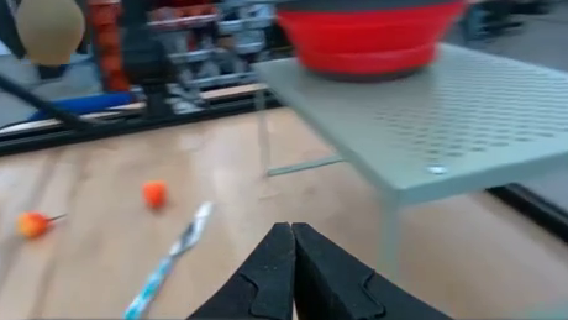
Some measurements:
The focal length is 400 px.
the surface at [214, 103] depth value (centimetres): 79
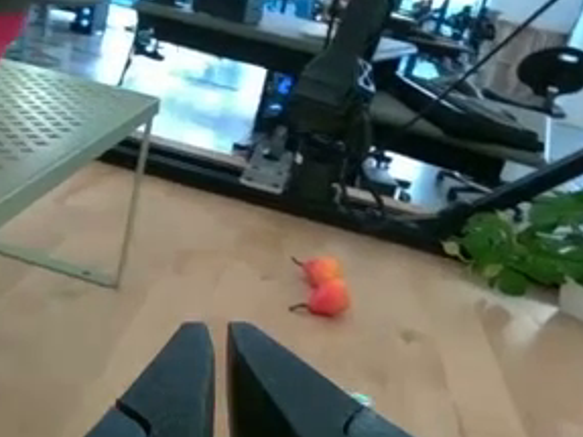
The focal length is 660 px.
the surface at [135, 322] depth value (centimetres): 47
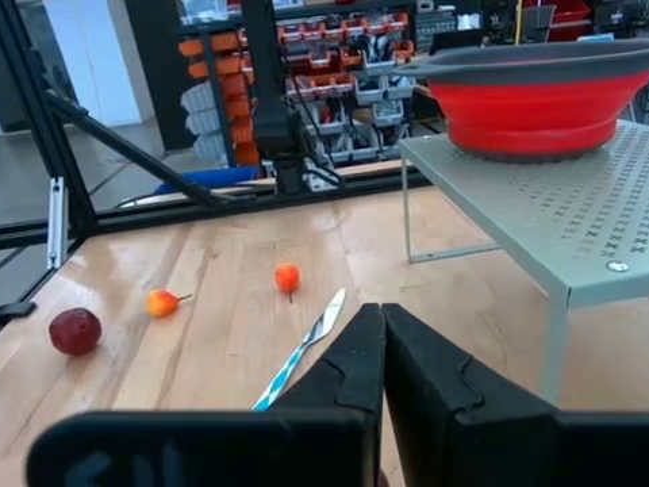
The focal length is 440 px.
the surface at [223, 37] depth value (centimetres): 257
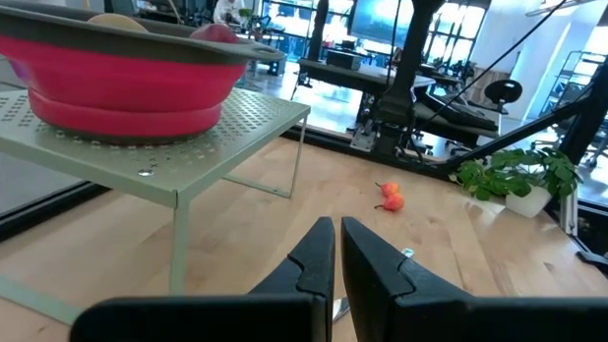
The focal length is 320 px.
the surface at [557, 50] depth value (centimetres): 388
